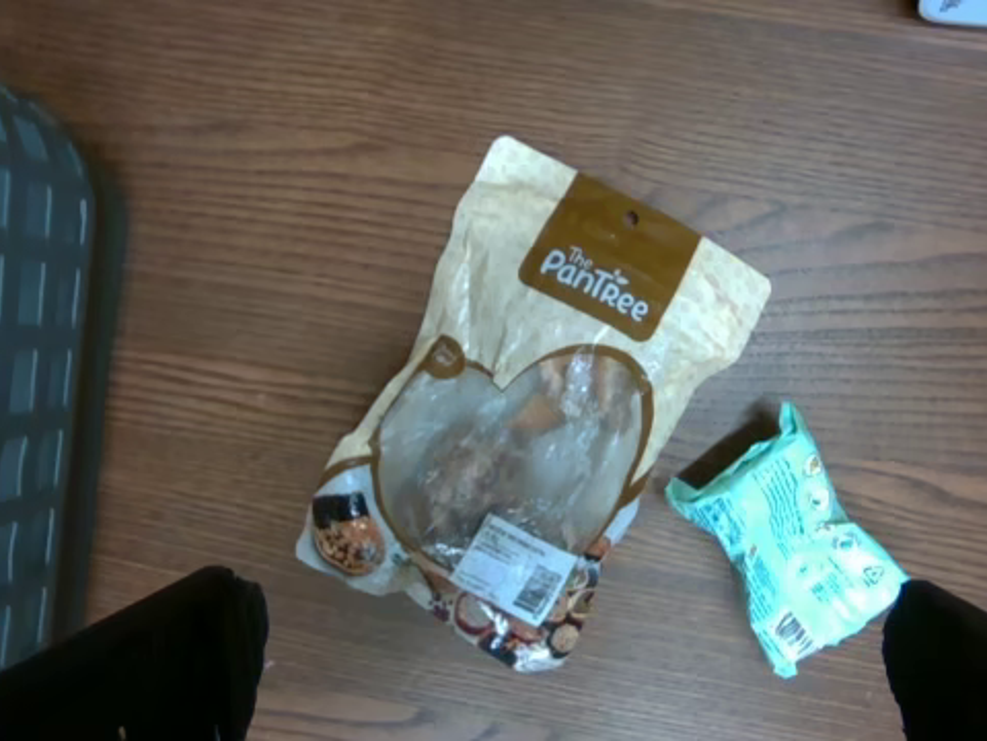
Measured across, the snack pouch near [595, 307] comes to 0.129m.
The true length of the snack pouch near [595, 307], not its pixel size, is 0.218m.
